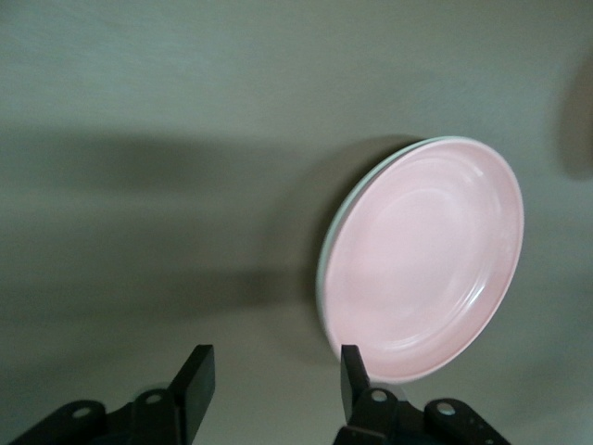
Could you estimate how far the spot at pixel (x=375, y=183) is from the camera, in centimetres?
23.7
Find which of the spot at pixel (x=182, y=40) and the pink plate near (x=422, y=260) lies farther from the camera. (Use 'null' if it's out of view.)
pink plate near (x=422, y=260)
